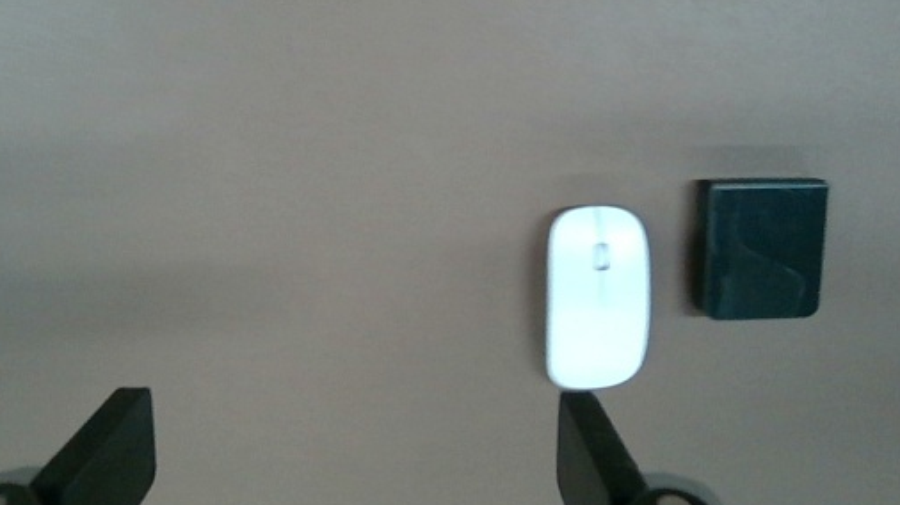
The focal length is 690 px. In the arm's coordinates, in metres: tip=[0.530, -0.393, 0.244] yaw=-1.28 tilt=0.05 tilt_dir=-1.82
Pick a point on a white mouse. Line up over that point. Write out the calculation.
White mouse: pixel (596, 244)
Spot straight below the gripper: (363, 227)
Gap right in the picture ≈ 0.130 m
Gap up in the picture ≈ -0.008 m
Picture right, in the arm's axes = (cos(yaw), sin(yaw)) = (cos(-1.28), sin(-1.28)) = (0.287, -0.958)
Picture up, in the arm's axes = (-sin(yaw), cos(yaw)) = (0.958, 0.287)
Move = gap right × picture right + gap up × picture up = 0.130 × (0.287, -0.958) + (-0.008) × (0.958, 0.287) = (0.030, -0.127) m
Target = tip + move = (0.530, -0.393) + (0.030, -0.127) = (0.560, -0.520) m
Length of the move = √(0.030² + (-0.127)²) = 0.130 m
Lined up already (within 0.02 m)? 0.130 ≥ 0.02, so no
